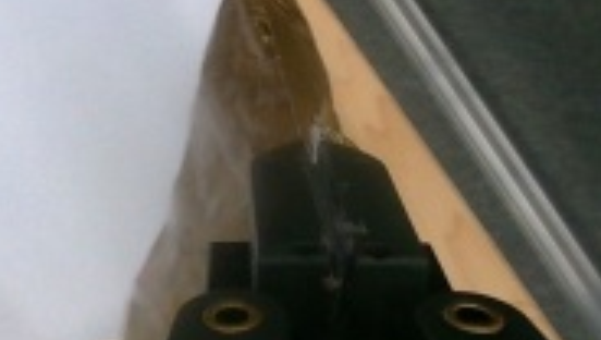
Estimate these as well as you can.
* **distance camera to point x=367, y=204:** 9 cm.
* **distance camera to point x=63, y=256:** 29 cm.
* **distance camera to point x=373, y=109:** 41 cm.
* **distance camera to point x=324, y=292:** 8 cm.
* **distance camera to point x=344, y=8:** 128 cm.
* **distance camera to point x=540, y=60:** 143 cm.
